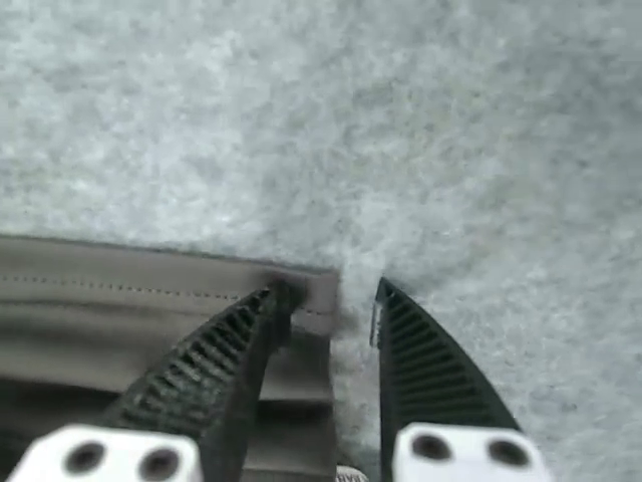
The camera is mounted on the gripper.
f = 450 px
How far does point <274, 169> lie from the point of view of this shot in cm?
12.5 cm
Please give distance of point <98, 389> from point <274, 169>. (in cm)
9.5 cm
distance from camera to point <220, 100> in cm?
11.6 cm
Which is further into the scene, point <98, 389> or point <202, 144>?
point <98, 389>
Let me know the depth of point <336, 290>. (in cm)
14.3 cm
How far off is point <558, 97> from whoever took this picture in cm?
11.2 cm
